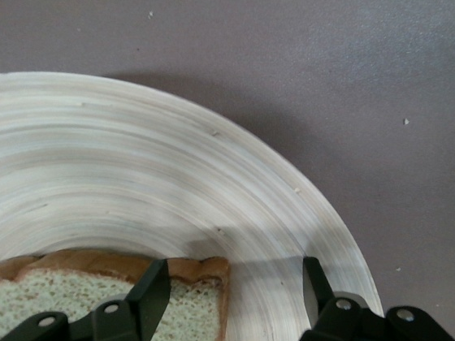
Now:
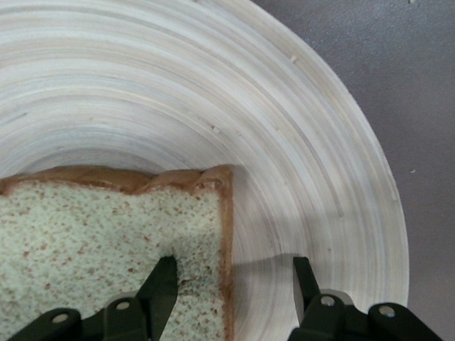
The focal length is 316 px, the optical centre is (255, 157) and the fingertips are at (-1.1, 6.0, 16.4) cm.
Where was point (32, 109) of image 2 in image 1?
[52, 201]
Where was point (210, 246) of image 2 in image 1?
[206, 335]
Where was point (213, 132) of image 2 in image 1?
[218, 234]
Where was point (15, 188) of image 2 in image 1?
[26, 275]
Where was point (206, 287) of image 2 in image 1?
out of view
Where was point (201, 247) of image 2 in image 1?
[198, 335]
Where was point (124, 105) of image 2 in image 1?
[139, 204]
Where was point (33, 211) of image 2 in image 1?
[41, 296]
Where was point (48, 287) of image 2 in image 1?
out of view
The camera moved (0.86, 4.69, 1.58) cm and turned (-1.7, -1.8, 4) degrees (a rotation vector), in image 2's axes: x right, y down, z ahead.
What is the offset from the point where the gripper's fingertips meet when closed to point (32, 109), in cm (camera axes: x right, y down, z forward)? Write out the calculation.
Match in image 1: (52, 201)
Lens distortion: small
Without the rotation = (52, 201) rotated by (1.7, 1.8, -4) degrees = (70, 204)
Parallax in y = 204 - 109 = 95 px
Pixels from centre = 204 - 157 = 47 px
Depth = (focal length * move down - pixels from centre * move ahead) / parallax = (316 * 4.69 - 47 * 1.58) / 95 = (1482.04 - 74.26) / 95 = 1407.78 / 95 = 14.8 cm
Right of the camera ~ -10.6 cm
Down from the camera ~ -2.3 cm
From the fingertips = (right, down, depth) - fingertips = (-10.6, -2.3, 14.8) - (-1.1, 6.0, 16.4) = (-9.5, -8.3, -1.6) cm
Between the fingers? no
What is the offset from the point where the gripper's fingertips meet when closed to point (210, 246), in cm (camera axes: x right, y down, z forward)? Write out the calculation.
Match in image 1: (206, 335)
Lens distortion: small
Without the rotation = (206, 335) rotated by (1.7, 1.8, -4) degrees = (229, 325)
Parallax in y = 325 - 246 = 79 px
Pixels from centre = 325 - 157 = 168 px
Depth = (focal length * move down - pixels from centre * move ahead) / parallax = (316 * 4.69 - 168 * 1.58) / 79 = (1482.04 - 265.44) / 79 = 1216.6 / 79 = 15.4 cm
Right of the camera = (x - centre x) * depth / focal length = (210 - 255) * 15.4 / 316 = -2.2 cm
Down from the camera = (y - centre y) * depth / focal length = (246 - 157) * 15.4 / 316 = 4.3 cm
From the fingertips = (right, down, depth) - fingertips = (-2.2, 4.3, 15.4) - (-1.1, 6.0, 16.4) = (-1.1, -1.7, -1.0) cm
Between the fingers? maybe
